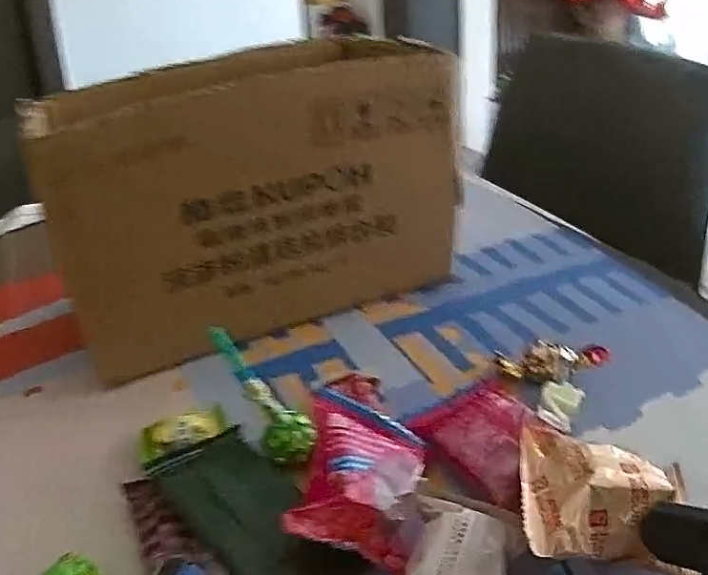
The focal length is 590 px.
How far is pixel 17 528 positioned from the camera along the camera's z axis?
225mm

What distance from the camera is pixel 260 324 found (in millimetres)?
337

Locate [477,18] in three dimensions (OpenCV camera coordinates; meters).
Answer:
(0.553, -1.292, 2.522)

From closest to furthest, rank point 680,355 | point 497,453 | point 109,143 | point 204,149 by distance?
point 497,453
point 109,143
point 204,149
point 680,355

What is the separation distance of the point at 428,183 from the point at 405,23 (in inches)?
140.03

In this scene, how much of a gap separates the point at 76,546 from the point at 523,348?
9.89 inches

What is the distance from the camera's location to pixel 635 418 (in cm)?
26.2

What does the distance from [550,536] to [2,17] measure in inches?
65.03

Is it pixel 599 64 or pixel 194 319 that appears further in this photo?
pixel 599 64

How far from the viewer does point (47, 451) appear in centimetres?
27.1

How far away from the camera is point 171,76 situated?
0.381 metres

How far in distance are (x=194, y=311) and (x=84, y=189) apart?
0.305 feet

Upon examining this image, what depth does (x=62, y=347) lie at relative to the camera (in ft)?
1.177

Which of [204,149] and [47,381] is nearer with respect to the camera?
[204,149]

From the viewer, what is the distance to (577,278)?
1.263 ft

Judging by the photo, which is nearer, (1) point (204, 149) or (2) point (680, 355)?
(1) point (204, 149)

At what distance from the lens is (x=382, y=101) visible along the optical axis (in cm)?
30.2

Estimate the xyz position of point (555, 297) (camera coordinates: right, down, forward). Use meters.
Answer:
(0.129, 0.004, 0.364)

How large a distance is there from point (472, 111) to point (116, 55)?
74.79 inches

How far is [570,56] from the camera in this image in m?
0.803

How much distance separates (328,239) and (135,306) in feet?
0.367

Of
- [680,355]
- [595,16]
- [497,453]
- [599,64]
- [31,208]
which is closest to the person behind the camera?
[497,453]

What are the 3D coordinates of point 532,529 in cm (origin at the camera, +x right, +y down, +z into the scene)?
(5.8, 7.6, 17.1)
